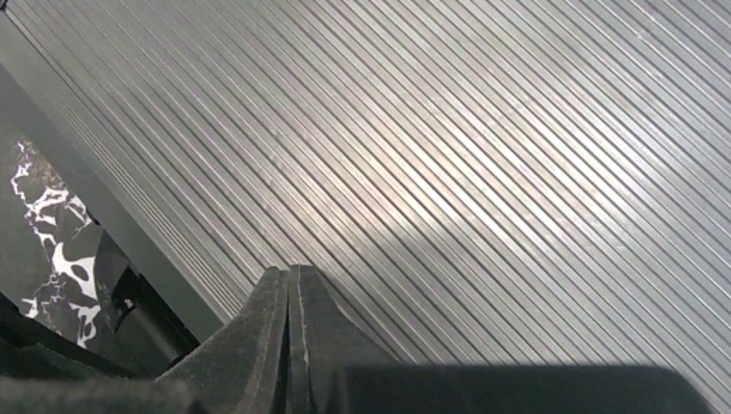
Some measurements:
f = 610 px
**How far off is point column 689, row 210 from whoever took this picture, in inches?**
The depth is 6 inches.

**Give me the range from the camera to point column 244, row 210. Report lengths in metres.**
0.16 metres, roughly.

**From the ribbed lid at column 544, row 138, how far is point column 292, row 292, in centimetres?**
The distance is about 7 centimetres.

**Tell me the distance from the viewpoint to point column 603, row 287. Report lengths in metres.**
Somewhere near 0.15 metres.

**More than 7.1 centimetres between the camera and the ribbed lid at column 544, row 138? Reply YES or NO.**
YES.

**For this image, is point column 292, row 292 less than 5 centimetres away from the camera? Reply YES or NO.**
NO.

